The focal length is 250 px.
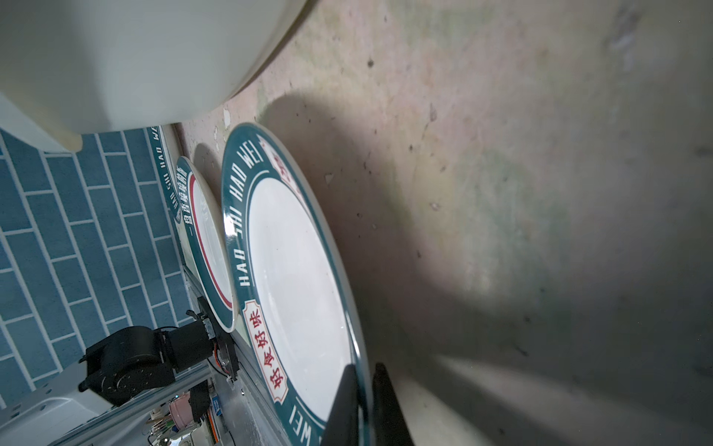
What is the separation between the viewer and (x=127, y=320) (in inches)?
23.39

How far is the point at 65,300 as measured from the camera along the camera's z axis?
52.3 cm

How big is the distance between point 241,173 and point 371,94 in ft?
0.328

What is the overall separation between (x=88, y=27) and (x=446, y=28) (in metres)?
0.087

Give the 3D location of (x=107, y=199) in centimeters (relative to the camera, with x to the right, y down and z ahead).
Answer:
(-55.7, -6.9, 54.8)

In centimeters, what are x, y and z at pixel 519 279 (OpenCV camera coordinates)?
(3.8, 1.1, 6.1)

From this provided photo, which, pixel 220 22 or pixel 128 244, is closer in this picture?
pixel 220 22

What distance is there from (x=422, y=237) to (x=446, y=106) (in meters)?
0.035

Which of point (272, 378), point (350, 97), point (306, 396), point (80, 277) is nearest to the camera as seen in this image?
point (350, 97)

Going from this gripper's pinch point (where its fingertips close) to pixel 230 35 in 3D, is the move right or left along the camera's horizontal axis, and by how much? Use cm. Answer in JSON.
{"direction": "left", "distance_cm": 4.1}

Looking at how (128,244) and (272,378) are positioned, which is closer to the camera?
(272,378)

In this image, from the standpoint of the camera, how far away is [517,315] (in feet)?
0.207

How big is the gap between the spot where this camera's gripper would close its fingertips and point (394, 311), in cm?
2.6

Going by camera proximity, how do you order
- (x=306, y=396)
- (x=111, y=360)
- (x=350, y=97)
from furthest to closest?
(x=111, y=360) > (x=306, y=396) > (x=350, y=97)

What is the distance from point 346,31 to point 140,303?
780mm

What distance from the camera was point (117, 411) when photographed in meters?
0.618

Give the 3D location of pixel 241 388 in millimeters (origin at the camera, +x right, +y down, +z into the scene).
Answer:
(-184, 221, 380)

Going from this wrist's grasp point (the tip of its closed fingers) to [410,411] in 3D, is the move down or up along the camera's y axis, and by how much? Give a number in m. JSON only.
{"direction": "down", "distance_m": 0.019}

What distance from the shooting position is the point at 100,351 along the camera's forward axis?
1.112ft

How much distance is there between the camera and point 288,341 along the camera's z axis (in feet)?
0.567

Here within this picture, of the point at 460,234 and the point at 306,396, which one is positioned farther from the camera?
the point at 306,396

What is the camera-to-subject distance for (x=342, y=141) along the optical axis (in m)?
0.095

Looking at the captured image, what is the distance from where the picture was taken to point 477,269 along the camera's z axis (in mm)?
68

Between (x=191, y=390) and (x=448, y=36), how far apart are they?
38.40 inches

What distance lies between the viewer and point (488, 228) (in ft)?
0.208

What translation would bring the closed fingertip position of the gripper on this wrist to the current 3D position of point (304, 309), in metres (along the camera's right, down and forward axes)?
(-0.032, -0.010, 0.049)

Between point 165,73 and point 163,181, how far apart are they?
25.74 inches
